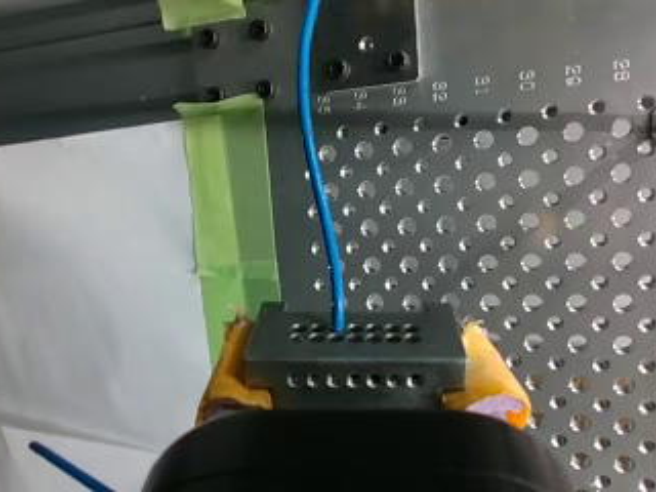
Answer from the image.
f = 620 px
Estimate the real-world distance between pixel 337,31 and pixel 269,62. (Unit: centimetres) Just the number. 4.1
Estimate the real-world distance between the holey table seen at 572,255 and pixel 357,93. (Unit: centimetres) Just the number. 13.1
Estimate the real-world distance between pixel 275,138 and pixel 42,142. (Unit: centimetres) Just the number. 16.0
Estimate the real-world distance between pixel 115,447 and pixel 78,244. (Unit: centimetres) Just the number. 13.5
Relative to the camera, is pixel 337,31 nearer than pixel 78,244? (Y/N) Y.
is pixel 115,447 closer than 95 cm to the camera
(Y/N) Y.
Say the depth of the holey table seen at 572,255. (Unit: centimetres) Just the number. 29.0
